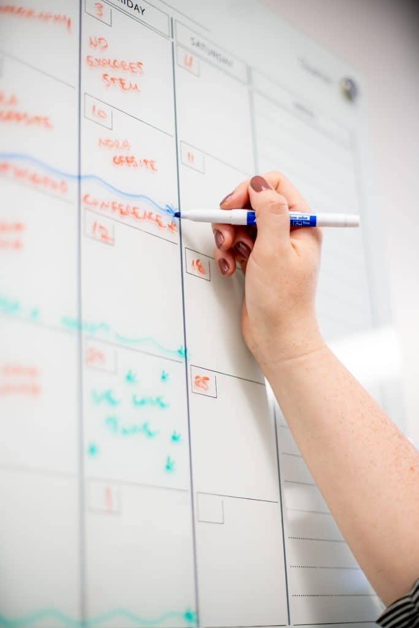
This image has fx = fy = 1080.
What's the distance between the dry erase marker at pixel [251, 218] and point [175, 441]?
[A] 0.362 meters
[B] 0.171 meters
[B]
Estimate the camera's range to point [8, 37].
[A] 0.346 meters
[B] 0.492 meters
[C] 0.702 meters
[C]
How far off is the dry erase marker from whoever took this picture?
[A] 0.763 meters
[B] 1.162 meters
[A]
